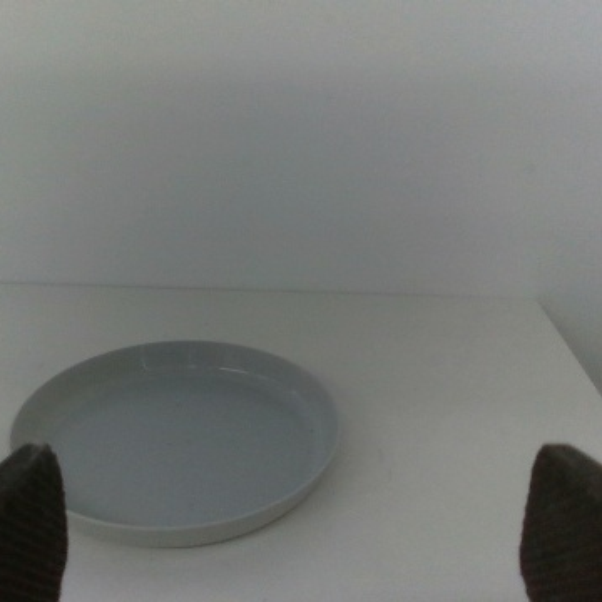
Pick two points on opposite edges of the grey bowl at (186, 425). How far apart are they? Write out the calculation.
Real span ~ 18.3 cm
Opposite edges: (12, 443), (335, 443)
Span in the image = 335 - 12 = 323 px
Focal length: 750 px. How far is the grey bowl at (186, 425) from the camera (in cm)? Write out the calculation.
Distance from the camera = focal length * real span / span in the image = 750 * 18.3 / 323 = 42.5 cm
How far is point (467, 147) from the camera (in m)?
0.597
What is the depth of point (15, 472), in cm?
10.4
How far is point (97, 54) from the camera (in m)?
0.580
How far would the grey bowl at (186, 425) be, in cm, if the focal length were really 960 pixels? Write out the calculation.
Distance from the camera = focal length * real span / span in the image = 960 * 18.3 / 323 = 54.4 cm
